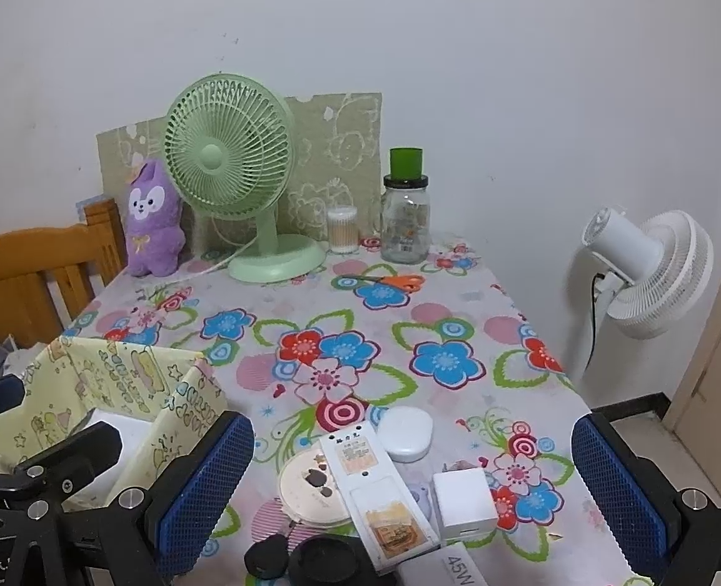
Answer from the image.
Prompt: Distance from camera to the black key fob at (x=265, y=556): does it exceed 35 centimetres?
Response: No

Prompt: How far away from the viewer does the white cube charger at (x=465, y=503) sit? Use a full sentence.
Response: The range from the camera to the white cube charger at (x=465, y=503) is 22.7 centimetres.

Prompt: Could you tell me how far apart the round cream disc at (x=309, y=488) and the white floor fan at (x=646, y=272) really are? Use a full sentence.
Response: The distance separating the round cream disc at (x=309, y=488) and the white floor fan at (x=646, y=272) is roughly 69.8 centimetres.

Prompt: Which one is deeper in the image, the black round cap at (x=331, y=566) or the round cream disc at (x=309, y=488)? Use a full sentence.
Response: Between the round cream disc at (x=309, y=488) and the black round cap at (x=331, y=566), the one lying at greater depth is the round cream disc.

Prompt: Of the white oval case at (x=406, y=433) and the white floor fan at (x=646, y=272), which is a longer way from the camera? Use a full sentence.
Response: Depth comparison of the white oval case at (x=406, y=433) and the white floor fan at (x=646, y=272): the farther is the white floor fan.

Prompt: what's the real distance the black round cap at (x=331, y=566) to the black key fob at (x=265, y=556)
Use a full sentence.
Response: The straight-line distance between the black round cap at (x=331, y=566) and the black key fob at (x=265, y=556) is 5.1 centimetres.

